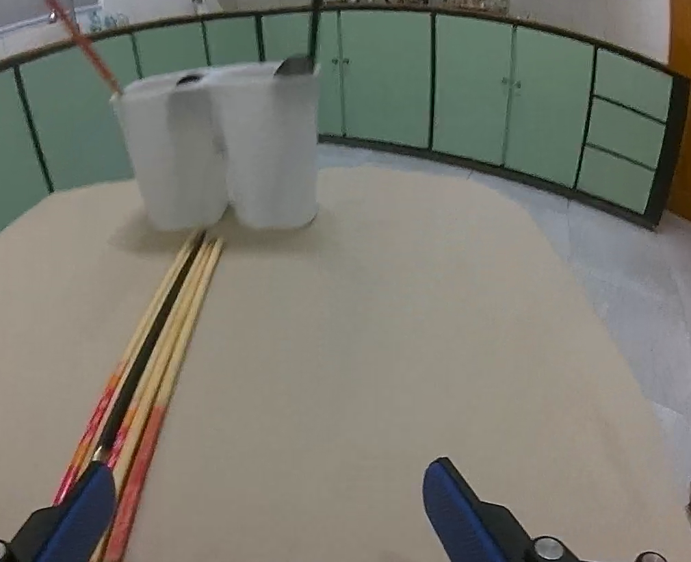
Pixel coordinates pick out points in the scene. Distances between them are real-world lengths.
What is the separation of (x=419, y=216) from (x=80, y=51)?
1.456 m

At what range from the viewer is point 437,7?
1.579 m

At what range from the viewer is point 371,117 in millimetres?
2050

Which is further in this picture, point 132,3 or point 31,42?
point 132,3

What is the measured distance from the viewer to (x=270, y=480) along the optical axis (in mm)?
156

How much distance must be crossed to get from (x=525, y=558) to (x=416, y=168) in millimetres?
1972

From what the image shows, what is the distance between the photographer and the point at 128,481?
14.4 centimetres

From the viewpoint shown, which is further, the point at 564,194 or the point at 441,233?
the point at 564,194

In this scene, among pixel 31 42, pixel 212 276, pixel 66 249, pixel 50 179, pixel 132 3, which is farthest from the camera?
pixel 132 3

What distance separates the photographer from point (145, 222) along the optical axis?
0.344m

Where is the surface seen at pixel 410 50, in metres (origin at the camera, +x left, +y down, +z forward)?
(-0.345, -1.089, 1.756)

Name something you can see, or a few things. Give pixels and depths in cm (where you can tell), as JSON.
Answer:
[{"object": "white two-compartment utensil holder", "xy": [225, 144], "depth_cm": 28.7}, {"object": "red chopstick", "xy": [81, 45]}]

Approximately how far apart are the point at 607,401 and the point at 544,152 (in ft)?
6.068

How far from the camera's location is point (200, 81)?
0.255 metres

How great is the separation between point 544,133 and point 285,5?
179.5 centimetres

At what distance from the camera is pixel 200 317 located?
23.9 centimetres

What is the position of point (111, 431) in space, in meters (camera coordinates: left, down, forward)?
(0.107, 0.068, 0.162)

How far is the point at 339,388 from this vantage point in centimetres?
19.9
